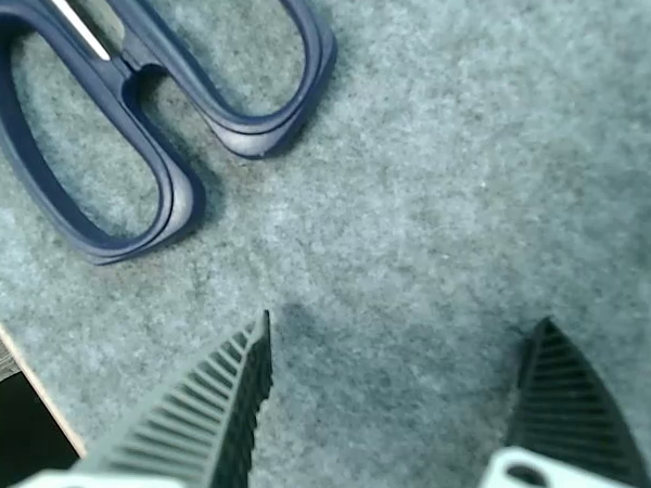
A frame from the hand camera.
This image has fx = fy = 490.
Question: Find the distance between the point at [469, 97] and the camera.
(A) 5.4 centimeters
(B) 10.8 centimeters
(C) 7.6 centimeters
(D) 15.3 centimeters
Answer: (B)

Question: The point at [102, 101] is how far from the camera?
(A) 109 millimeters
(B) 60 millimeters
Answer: (A)

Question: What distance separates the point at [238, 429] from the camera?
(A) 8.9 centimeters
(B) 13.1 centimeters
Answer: (A)

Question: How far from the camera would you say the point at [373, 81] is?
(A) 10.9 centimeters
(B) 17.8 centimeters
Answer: (A)

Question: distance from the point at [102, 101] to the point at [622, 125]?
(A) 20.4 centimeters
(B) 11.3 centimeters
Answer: (B)

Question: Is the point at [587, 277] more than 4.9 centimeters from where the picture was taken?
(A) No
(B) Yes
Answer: (B)

